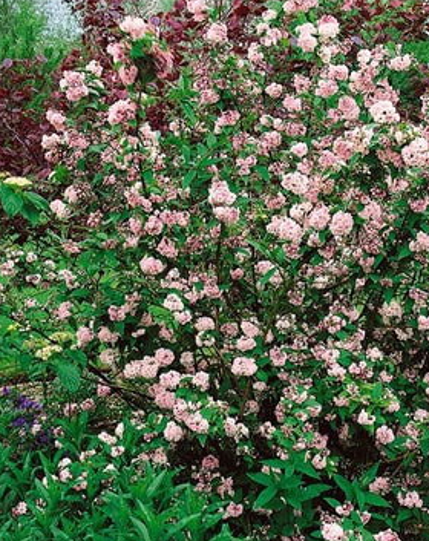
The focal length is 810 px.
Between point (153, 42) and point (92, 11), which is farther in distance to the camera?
point (92, 11)

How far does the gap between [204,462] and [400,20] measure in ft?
9.07

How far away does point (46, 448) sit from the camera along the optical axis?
10.7ft

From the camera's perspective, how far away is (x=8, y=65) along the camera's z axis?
4.59 m

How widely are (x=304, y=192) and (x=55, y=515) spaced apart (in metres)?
1.22

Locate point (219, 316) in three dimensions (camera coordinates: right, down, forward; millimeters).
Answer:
(21, 172, 3024)

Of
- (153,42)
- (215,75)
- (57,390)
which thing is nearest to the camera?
(153,42)

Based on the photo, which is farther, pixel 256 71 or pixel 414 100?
pixel 414 100

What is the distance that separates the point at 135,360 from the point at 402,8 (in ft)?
8.64

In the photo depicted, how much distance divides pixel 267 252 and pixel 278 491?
0.76 metres

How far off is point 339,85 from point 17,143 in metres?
2.30

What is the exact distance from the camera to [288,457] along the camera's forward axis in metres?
2.46

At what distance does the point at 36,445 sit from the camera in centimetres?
334

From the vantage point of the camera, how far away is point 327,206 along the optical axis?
106 inches

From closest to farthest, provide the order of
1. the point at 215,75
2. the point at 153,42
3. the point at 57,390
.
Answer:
1. the point at 153,42
2. the point at 215,75
3. the point at 57,390

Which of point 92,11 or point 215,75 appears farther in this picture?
point 92,11

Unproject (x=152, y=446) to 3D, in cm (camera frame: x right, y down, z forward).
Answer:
(-21, 59, 272)

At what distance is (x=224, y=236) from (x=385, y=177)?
58 cm

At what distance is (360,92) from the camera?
2.80m

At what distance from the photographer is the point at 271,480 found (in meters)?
2.51

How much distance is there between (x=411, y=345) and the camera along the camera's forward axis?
9.63 feet

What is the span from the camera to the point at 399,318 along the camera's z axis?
2.87 meters

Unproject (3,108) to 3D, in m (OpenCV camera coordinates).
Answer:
(-1.15, -0.89, 4.52)
